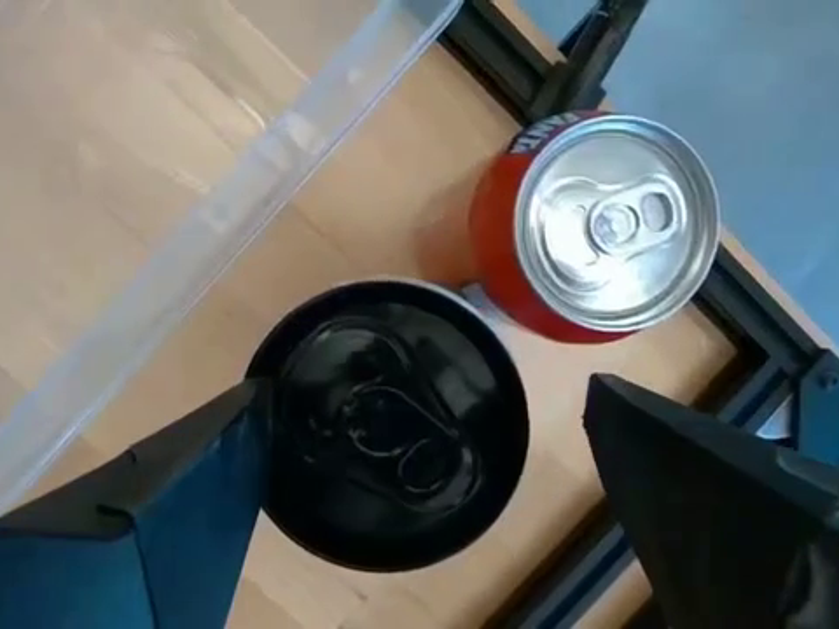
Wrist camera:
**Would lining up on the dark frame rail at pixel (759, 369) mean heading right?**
yes

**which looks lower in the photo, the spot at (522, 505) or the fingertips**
the spot at (522, 505)

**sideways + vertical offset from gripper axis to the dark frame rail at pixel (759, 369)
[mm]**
right 168; down 59

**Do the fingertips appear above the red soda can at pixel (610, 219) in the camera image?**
no

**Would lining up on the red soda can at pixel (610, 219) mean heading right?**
yes

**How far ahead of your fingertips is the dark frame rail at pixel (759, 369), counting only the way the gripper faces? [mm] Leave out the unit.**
139

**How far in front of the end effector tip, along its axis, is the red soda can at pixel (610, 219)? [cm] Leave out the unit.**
4.3

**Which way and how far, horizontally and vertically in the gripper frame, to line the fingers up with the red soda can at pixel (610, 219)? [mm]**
right 49; up 29

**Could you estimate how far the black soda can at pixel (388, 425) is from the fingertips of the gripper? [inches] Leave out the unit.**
0.3

